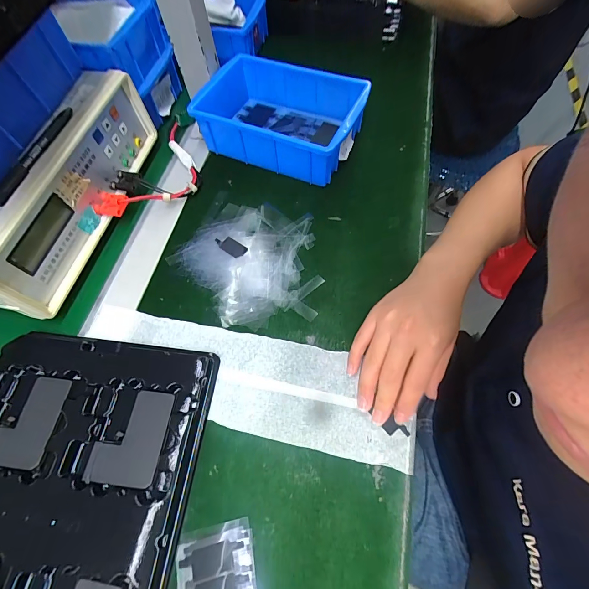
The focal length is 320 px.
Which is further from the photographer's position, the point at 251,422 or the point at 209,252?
the point at 209,252

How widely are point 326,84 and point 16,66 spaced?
1.062 ft

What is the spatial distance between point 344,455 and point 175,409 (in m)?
0.15

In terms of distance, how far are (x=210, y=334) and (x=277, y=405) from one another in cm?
9.9

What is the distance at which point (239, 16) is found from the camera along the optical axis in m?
0.50

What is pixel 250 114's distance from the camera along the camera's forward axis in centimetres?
45.5

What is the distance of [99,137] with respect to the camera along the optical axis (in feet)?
1.17

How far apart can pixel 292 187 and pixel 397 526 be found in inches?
14.59

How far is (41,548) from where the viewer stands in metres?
0.24

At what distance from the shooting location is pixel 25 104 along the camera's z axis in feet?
1.01

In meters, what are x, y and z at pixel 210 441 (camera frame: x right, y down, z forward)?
(-0.075, 0.131, 0.284)

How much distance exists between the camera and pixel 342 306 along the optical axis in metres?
0.34

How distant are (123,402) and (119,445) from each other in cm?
3.6

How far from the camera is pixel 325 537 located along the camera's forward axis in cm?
25.0

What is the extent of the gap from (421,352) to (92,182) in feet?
1.27

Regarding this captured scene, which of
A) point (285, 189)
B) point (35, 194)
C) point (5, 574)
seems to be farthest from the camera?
point (285, 189)

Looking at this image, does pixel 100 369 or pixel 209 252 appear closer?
pixel 100 369

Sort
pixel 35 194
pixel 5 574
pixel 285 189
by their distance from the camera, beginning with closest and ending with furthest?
1. pixel 5 574
2. pixel 35 194
3. pixel 285 189

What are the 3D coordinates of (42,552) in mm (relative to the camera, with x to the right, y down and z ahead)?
(-190, 194, 240)

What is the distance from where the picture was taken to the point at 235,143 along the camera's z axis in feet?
1.32

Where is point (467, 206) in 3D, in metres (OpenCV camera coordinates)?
(0.193, -0.099, 0.357)

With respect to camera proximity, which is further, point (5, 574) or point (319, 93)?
point (319, 93)

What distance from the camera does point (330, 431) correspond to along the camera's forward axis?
28.4cm
